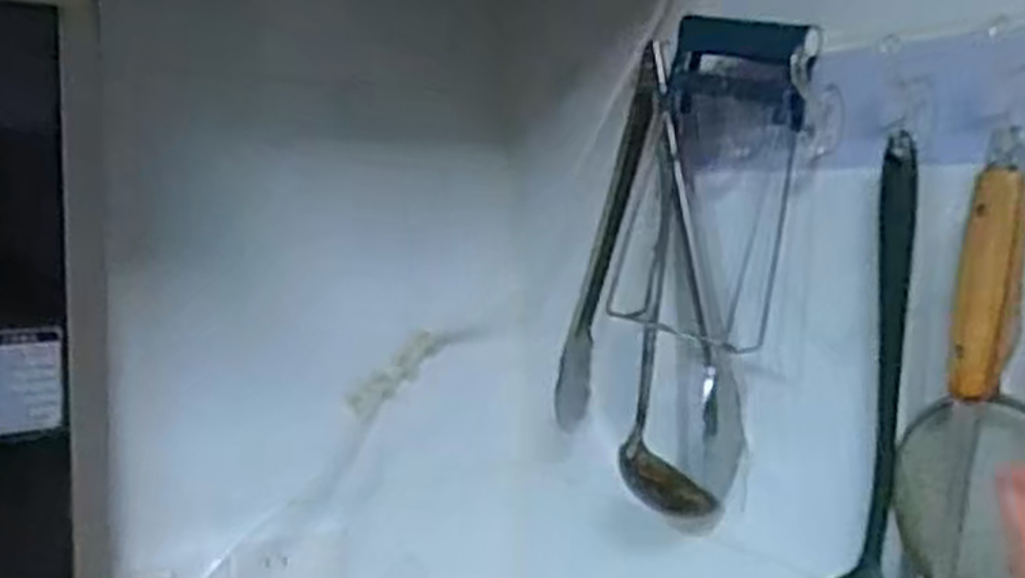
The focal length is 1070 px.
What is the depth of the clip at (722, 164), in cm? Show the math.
Edge pixels: (746, 19), (680, 332)
Physical size ≈ 19.3 cm
Size in the image = √((746 − 680)² + (332 − 19)²) = 320 px
Depth = focal length × physical size ÷ size in the image = 1070 × 19.3 ÷ 320 = 64.5 cm
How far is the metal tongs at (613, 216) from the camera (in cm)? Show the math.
Edge pixels: (661, 50), (559, 427)
Physical size ≈ 25.8 cm
Size in the image = √((661 − 559)² + (427 − 50)²) = 391 px
Depth = focal length × physical size ÷ size in the image = 1070 × 25.8 ÷ 391 = 70.6 cm
